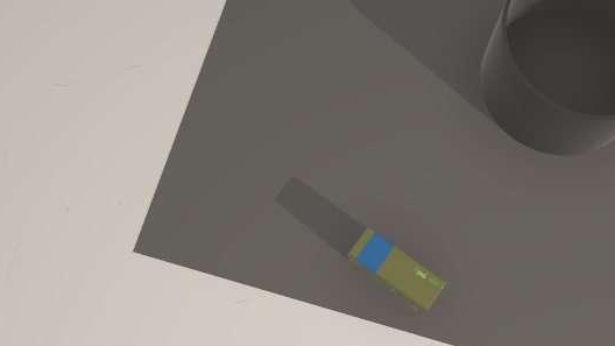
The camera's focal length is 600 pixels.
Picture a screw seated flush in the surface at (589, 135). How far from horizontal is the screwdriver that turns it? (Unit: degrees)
1
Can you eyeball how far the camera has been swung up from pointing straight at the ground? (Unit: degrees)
16
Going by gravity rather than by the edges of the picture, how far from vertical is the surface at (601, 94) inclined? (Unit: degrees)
90
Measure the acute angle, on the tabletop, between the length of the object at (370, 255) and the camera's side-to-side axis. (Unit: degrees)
37
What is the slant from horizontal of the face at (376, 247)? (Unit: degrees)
0
